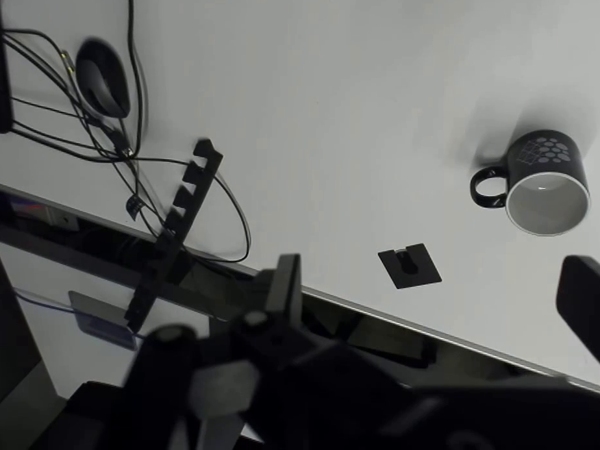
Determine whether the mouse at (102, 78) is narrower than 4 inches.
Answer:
Yes
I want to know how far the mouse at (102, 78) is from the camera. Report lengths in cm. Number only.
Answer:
68.7
